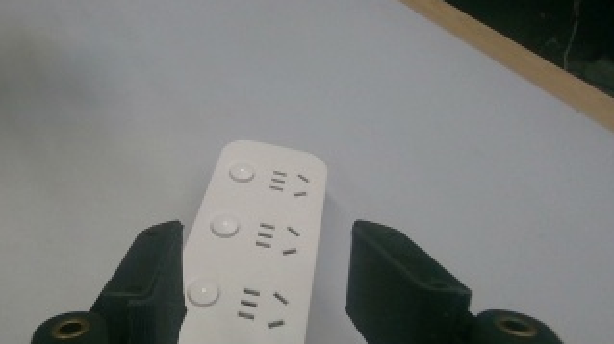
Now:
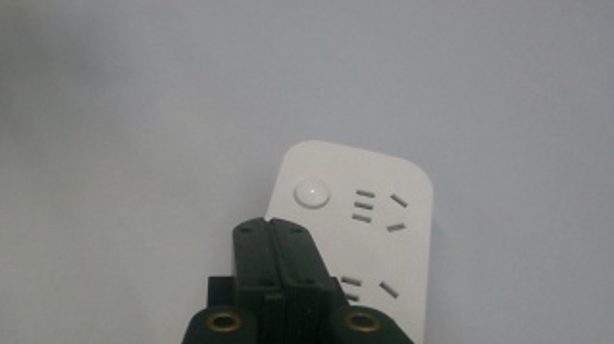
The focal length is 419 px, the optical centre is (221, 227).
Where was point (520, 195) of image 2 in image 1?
[400, 188]
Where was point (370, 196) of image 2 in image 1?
[283, 175]
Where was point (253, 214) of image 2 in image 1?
[202, 195]
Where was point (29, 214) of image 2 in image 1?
[30, 191]
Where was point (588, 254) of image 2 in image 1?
[444, 228]
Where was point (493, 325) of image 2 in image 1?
hidden
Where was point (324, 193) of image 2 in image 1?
[250, 171]
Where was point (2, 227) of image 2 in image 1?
[8, 199]
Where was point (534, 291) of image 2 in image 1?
hidden
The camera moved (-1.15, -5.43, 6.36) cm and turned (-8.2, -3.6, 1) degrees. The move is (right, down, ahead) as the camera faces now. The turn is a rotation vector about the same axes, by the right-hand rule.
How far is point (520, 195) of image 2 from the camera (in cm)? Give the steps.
In image 1: (400, 188)
Lens distortion: small
Corrected for the turn = (400, 188) rotated by (8.2, 3.6, -1) degrees = (436, 121)
Parallax in x = 436 - 520 = -84 px
Pixels from centre = 436 - 221 = 215 px
Depth = (focal length * move right - pixels from centre * move ahead) / parallax = (419 * (-1.15) - 215 * 6.36) / (-84) = (-481.85 - 1367.4) / (-84) = -1849.25 / (-84) = 22.0 cm
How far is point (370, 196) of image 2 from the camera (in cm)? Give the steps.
In image 1: (283, 175)
Lens distortion: small
Corrected for the turn = (283, 175) rotated by (8.2, 3.6, -1) degrees = (311, 110)
Parallax in y = 110 - 196 = -86 px
Pixels from centre = 110 - 227 = -117 px
Depth = (focal length * move down - pixels from centre * move ahead) / parallax = (419 * (-5.43) - (-117) * 6.36) / (-86) = (-2275.17 - (-744.12)) / (-86) = -1531.05 / (-86) = 17.8 cm
